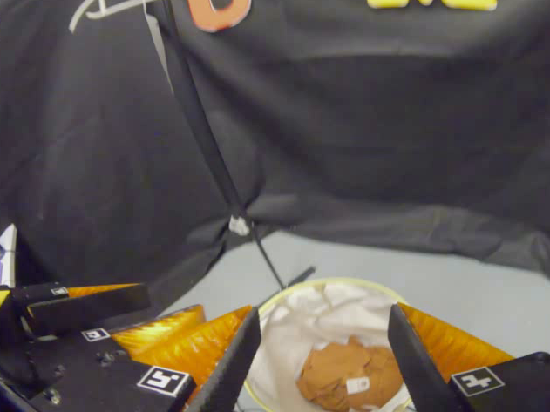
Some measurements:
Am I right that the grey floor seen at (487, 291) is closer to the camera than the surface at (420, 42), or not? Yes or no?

No

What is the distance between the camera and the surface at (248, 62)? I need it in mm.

765 mm

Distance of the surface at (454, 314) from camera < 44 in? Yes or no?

Yes

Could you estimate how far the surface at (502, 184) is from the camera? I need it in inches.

27.0 in

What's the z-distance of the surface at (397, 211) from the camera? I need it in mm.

977 mm

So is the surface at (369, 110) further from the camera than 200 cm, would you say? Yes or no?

No

